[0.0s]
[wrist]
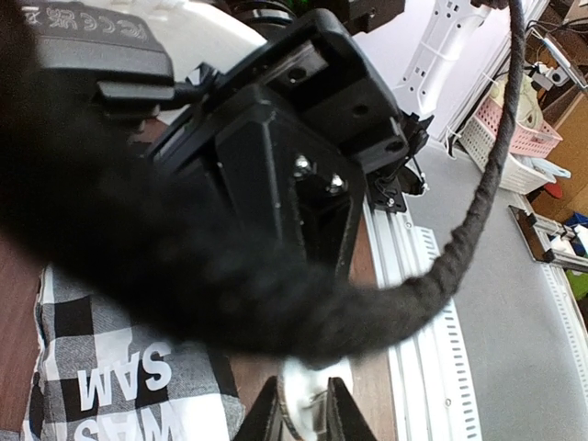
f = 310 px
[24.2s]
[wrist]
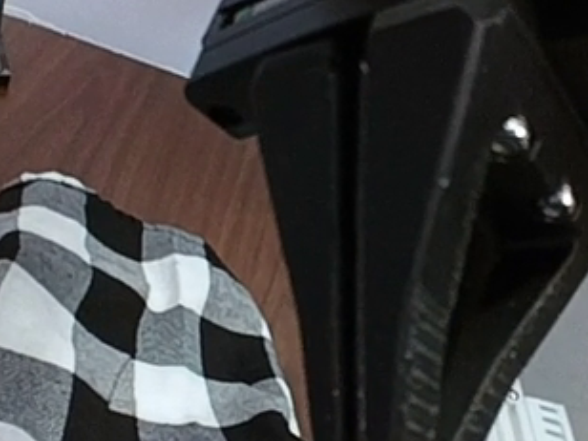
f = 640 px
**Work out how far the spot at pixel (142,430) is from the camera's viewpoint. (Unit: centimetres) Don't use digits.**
twenty-seven centimetres

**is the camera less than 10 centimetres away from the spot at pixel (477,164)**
yes

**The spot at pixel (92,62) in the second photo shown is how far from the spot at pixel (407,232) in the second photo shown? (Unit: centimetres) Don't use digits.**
fifty-two centimetres

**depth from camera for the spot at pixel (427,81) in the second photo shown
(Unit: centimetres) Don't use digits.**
nine centimetres

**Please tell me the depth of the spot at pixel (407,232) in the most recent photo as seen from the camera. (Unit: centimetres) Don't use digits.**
nine centimetres

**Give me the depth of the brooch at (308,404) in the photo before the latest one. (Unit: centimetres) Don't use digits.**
eight centimetres

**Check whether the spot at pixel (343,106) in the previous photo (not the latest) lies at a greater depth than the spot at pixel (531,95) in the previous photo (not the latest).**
no

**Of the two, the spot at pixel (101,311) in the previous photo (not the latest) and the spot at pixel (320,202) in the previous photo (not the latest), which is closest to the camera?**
the spot at pixel (320,202) in the previous photo (not the latest)

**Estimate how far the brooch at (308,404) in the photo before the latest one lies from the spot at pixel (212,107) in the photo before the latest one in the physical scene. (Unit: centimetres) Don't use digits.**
ten centimetres

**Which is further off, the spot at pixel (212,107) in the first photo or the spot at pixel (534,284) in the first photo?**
the spot at pixel (534,284) in the first photo

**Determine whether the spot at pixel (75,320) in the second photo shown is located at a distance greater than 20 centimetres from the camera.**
yes

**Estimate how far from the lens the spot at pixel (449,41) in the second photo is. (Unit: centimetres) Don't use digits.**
eight centimetres

